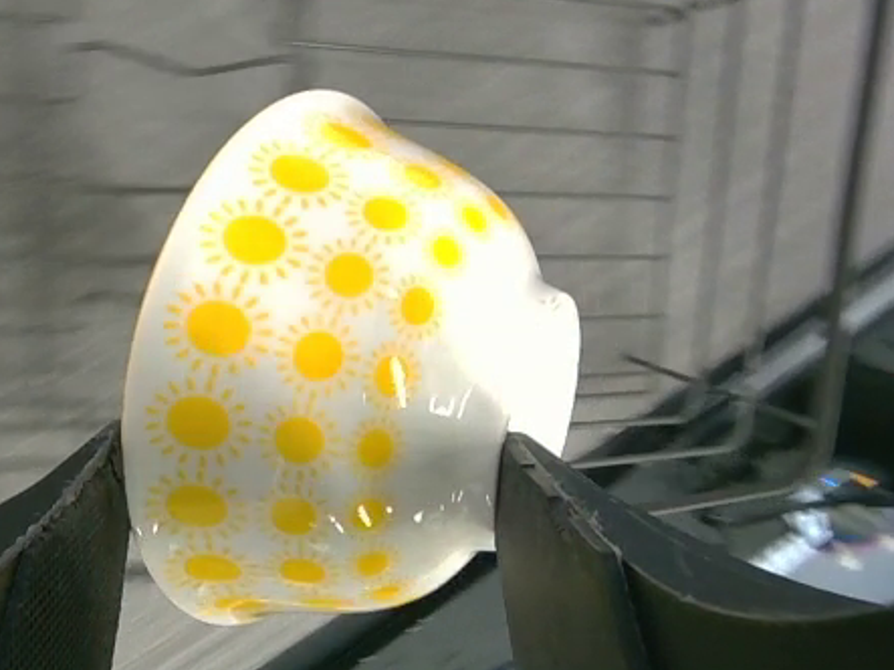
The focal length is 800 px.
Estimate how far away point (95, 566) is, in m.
0.110
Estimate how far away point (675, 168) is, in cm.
42.4
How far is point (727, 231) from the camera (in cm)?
44.3
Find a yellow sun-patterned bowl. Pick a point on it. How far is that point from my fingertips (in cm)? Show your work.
Where the fingertips would meet: at (325, 442), depth ≈ 14.9 cm
Yellow sun-patterned bowl: at (352, 325), depth ≈ 12.5 cm
Forward = object depth - fingertip depth = 12.5 - 14.9 = -2.4 cm
Right of the fingertips ≈ 0.5 cm
Down from the fingertips ≈ -2.1 cm
Total distance = sqrt(forward^2 + right^2 + down^2) = sqrt((-2.4)^2 + 0.5^2 + (-2.1)^2) = 3.2 cm
